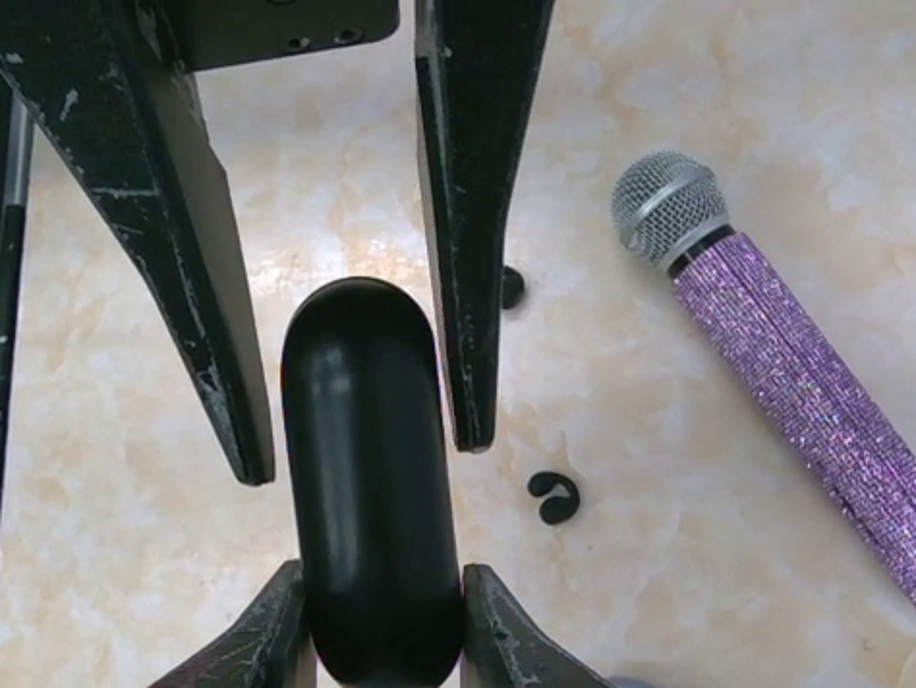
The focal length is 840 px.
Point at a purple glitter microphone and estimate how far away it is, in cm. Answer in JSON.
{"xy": [669, 209], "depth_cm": 37.6}
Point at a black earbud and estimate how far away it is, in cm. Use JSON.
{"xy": [549, 482], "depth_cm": 40.6}
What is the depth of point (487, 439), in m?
0.14
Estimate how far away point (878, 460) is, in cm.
35.3
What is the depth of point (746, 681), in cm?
38.2
